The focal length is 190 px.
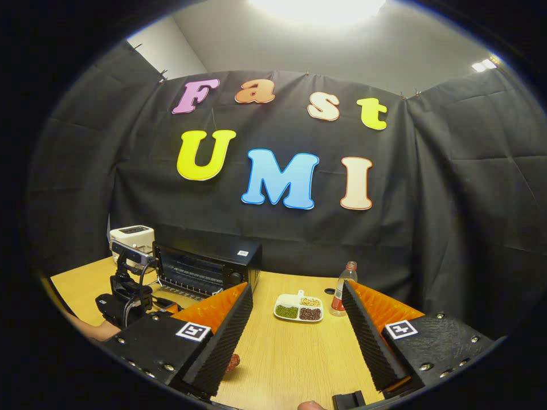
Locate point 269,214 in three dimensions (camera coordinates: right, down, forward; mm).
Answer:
(-20, 52, 835)

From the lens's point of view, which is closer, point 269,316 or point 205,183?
point 269,316

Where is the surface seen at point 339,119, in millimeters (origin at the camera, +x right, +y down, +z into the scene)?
(341, -528, 838)

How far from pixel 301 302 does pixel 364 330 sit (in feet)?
1.696

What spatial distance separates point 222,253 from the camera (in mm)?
516

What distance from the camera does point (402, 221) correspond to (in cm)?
76.3

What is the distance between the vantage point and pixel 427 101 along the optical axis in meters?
0.655

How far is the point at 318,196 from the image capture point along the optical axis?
820 mm

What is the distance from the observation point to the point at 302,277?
2.394 ft

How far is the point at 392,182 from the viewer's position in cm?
79.9

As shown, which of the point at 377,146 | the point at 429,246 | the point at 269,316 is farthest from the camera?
the point at 377,146

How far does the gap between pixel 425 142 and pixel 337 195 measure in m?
0.670

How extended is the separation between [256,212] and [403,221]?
0.743 metres

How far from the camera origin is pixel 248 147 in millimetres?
855

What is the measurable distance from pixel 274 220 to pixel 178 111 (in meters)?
0.939

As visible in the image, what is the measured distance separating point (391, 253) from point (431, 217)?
29.8 cm

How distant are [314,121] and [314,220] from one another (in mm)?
579

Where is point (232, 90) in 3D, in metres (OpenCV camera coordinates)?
(-0.271, -0.766, 0.874)

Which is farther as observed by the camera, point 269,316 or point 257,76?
point 257,76

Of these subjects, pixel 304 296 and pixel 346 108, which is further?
pixel 346 108

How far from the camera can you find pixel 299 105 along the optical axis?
85.3 cm

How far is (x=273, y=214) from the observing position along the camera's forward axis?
83.4cm

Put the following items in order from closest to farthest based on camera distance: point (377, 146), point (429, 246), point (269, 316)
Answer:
point (269, 316) → point (429, 246) → point (377, 146)
